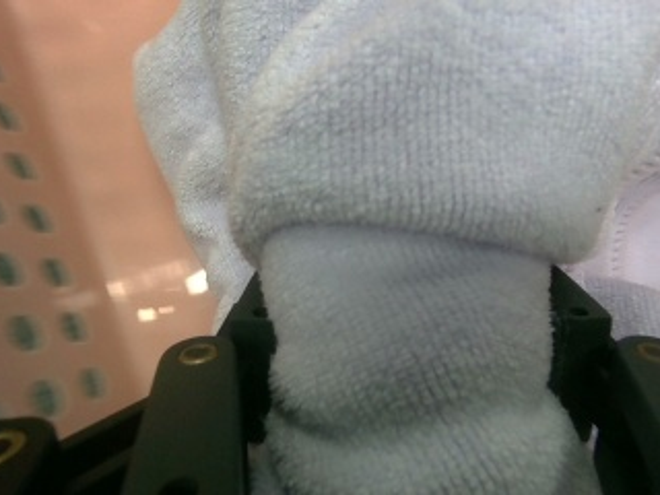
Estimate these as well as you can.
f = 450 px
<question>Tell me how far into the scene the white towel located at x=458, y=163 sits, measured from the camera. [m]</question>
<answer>approximately 0.061 metres</answer>
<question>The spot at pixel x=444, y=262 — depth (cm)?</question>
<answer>approximately 6.4 centimetres</answer>
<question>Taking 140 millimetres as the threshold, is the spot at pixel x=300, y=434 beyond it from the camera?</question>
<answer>no</answer>
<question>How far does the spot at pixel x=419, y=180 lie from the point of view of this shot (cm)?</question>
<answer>approximately 6.2 centimetres</answer>
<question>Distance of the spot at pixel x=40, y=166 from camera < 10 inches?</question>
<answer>yes</answer>
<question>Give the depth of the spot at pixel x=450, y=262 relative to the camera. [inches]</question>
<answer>approximately 2.5 inches</answer>
